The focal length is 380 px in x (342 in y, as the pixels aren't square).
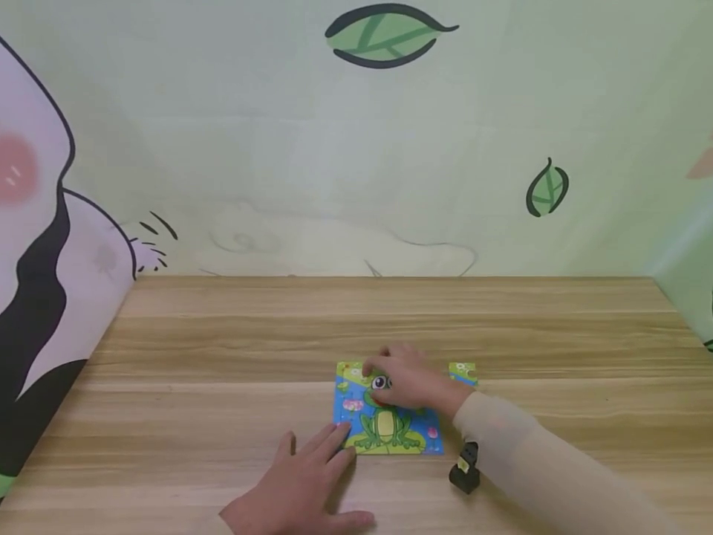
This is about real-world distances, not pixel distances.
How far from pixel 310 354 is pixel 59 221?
409mm

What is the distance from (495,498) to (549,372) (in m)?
0.231

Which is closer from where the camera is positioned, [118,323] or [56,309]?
[56,309]

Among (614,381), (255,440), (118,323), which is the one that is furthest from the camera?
(118,323)

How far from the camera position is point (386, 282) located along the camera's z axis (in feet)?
2.402

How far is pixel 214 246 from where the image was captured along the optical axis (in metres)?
0.686

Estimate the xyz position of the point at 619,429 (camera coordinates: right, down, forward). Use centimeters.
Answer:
(36.1, 24.8, 51.2)

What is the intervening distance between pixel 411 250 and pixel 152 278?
494mm

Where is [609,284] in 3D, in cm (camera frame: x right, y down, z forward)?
(49.0, 3.7, 72.3)

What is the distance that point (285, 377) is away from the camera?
0.592 metres

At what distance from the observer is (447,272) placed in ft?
2.404

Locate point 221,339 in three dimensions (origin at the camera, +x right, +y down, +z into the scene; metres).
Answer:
(-0.222, 0.132, 0.644)

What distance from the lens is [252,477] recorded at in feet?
1.611

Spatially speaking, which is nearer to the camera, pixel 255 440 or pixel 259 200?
pixel 255 440

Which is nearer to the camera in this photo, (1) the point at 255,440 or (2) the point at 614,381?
(1) the point at 255,440

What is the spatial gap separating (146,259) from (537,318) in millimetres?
719

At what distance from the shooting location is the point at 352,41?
41.7cm

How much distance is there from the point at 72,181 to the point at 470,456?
2.178ft

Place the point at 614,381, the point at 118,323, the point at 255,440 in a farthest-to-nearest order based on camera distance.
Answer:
the point at 118,323, the point at 614,381, the point at 255,440

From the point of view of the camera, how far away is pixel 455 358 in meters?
0.615

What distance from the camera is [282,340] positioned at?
0.639 m

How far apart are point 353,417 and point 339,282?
283mm

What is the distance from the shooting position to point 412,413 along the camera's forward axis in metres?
0.537
